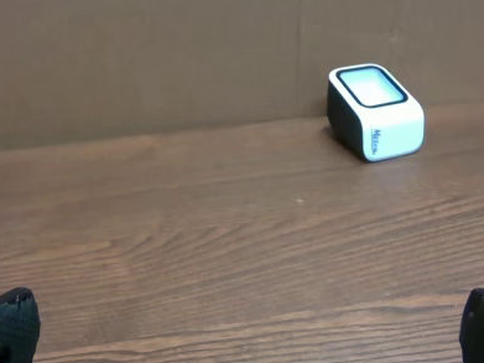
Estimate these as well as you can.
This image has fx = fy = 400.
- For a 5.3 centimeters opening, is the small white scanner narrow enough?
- no
